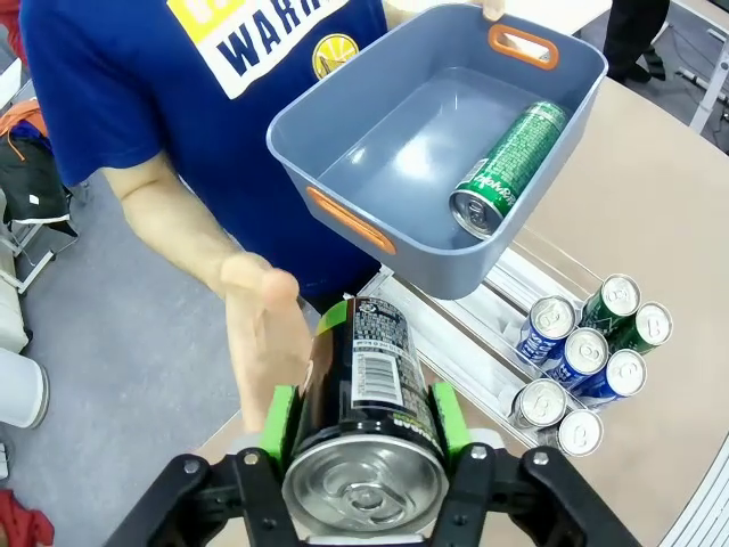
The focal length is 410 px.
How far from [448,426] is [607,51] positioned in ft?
7.507

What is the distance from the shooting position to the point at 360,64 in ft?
1.141

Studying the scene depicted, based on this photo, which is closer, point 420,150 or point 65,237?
point 420,150

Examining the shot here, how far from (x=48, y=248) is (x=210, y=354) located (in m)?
1.591

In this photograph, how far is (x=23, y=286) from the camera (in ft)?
6.385

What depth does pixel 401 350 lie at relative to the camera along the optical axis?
15.2 cm

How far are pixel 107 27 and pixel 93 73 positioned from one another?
0.047m

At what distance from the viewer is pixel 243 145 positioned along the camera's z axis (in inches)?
17.15

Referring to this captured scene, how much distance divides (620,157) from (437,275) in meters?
0.593

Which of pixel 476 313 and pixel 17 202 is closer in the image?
pixel 476 313

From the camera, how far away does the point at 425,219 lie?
354 mm

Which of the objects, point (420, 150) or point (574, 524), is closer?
point (574, 524)

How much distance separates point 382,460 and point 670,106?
2.623 metres

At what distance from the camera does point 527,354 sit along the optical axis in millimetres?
480

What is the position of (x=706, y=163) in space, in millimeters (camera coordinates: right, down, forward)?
(686, -227, 597)

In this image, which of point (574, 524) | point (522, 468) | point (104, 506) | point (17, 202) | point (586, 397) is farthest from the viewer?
point (17, 202)

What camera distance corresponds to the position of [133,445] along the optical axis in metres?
1.468

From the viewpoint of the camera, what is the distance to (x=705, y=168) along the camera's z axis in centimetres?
59.3

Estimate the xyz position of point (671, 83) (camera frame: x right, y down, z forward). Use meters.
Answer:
(1.894, -1.195, 1.829)

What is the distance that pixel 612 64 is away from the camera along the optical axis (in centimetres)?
167.7

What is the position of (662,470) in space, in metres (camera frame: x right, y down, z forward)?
(0.417, 0.272, 0.422)

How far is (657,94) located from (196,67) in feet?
8.340

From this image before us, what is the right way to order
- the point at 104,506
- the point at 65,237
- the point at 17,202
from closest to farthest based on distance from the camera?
the point at 104,506
the point at 17,202
the point at 65,237
